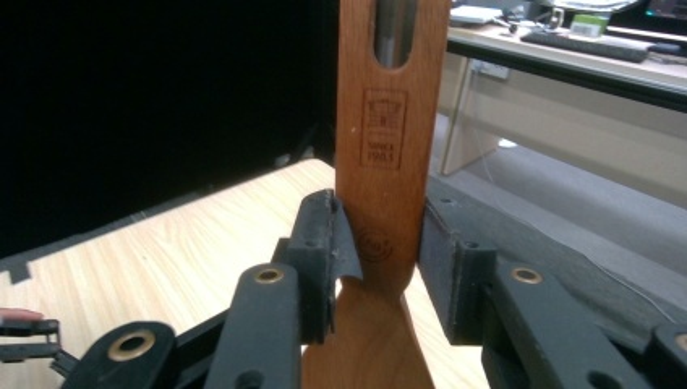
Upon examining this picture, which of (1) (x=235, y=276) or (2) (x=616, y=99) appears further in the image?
(2) (x=616, y=99)

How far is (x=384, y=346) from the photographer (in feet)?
0.317

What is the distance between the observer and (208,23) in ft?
2.397

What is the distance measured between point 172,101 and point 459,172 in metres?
1.858

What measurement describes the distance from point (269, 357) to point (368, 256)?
0.050 m

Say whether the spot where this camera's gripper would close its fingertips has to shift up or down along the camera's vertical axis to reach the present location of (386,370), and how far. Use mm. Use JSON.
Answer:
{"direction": "down", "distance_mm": 42}

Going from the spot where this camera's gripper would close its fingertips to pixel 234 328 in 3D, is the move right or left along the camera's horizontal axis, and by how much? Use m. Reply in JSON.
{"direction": "left", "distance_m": 0.026}

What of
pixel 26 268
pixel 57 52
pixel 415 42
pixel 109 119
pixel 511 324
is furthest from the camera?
pixel 109 119

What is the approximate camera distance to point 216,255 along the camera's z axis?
0.548 metres

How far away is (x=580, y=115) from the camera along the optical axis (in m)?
1.476

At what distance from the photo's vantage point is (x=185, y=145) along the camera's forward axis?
0.803 meters

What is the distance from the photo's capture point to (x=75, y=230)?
27.46 inches

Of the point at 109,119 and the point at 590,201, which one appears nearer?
the point at 109,119

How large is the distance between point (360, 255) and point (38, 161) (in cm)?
75.4

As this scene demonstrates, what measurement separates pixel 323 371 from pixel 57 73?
2.400ft

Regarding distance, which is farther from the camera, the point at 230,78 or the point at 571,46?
the point at 571,46

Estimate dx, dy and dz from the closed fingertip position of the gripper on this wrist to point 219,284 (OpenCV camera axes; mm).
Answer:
(-185, 122, 389)

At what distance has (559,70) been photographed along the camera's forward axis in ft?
3.345

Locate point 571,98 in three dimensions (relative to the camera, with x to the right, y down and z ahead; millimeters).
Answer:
(961, -405, 1472)

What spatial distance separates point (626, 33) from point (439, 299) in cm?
235.5

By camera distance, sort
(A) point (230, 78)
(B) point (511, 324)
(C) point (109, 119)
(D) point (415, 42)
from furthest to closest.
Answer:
(A) point (230, 78) → (C) point (109, 119) → (D) point (415, 42) → (B) point (511, 324)

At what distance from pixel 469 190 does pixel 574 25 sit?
3.276 feet

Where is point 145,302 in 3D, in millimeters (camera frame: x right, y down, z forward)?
(-266, 145, 471)

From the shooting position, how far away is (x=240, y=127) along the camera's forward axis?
88.6cm

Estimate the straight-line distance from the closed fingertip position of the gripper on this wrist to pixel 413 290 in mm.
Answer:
423

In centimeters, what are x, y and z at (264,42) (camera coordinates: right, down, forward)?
(-18.6, -36.0, 83.7)

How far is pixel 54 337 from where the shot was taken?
0.355 metres
